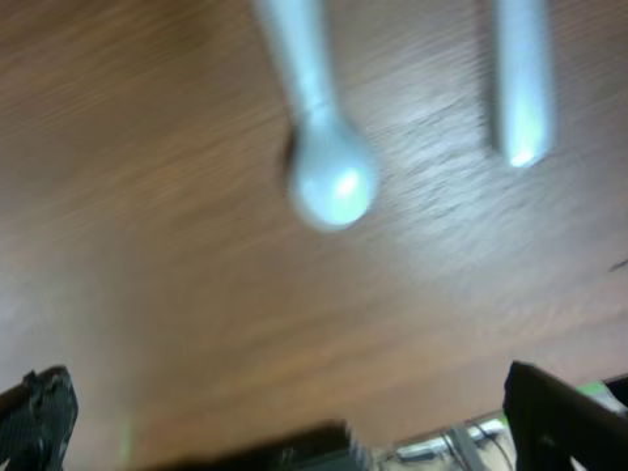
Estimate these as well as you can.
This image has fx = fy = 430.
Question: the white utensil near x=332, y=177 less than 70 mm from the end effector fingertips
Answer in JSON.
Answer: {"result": false}

